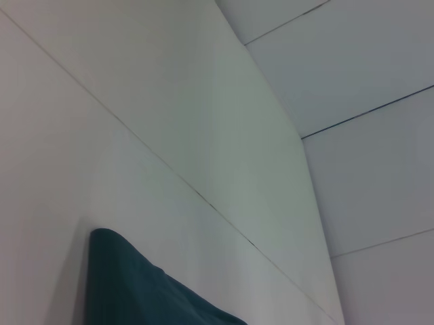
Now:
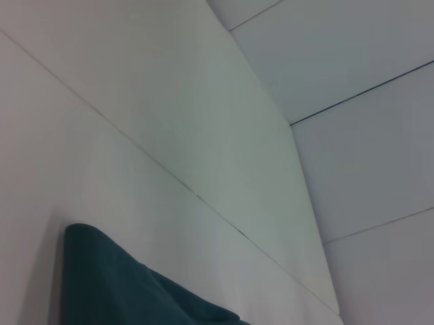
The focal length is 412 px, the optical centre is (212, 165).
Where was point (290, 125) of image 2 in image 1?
[301, 139]
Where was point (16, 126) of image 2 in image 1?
[50, 135]
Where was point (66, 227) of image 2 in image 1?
[91, 232]
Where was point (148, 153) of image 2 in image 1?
[166, 163]
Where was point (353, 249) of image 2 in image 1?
[361, 264]
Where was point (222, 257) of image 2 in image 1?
[233, 267]
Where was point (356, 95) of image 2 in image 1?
[368, 111]
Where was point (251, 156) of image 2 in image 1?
[263, 168]
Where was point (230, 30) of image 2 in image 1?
[245, 44]
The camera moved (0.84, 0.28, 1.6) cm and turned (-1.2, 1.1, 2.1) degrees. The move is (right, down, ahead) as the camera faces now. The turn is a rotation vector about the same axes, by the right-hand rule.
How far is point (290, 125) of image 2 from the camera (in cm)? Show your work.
Same point in image 1: (301, 139)
Lens distortion: small
Without the rotation = (301, 139) rotated by (1.2, -1.1, -2.1) degrees = (292, 127)
Parallax in x = 292 − 290 = 2 px, too small to triangulate
Depth by eye ≈ 125.8 cm
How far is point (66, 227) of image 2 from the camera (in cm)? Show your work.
Same point in image 1: (91, 232)
Lens distortion: small
Without the rotation = (91, 232) rotated by (1.2, -1.1, -2.1) degrees = (85, 228)
Parallax in x = 85 − 66 = 19 px
Pixels from centre = 85 − 212 = -127 px
Depth = (focal length × move right − pixels from centre × move ahead) / parallax = (412 × 0.84 − (-127) × 1.6) / 19 = (346.08 − (-203.2)) / 19 = 549.28 / 19 = 28.9 cm
